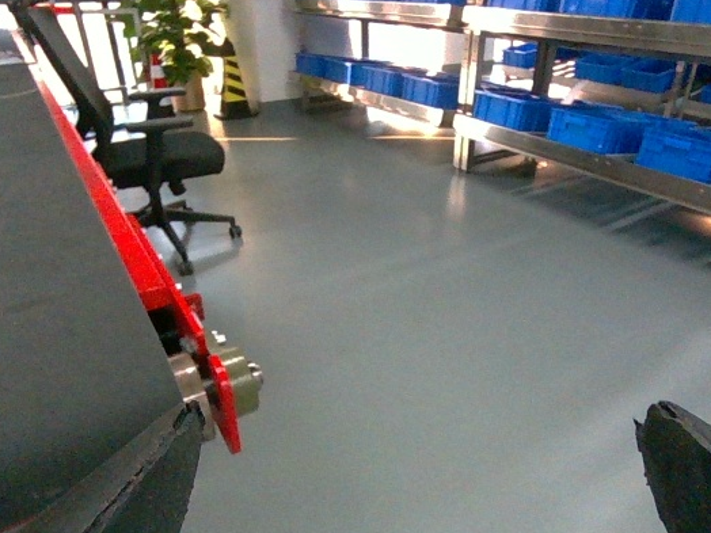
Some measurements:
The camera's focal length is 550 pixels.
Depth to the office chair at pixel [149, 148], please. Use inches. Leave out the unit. 81.3
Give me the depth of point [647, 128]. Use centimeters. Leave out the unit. 234.8
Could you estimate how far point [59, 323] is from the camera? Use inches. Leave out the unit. 20.4
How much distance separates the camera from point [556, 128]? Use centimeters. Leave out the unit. 260.5
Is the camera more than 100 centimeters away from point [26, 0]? yes
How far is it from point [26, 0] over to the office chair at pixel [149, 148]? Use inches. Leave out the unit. 23.2
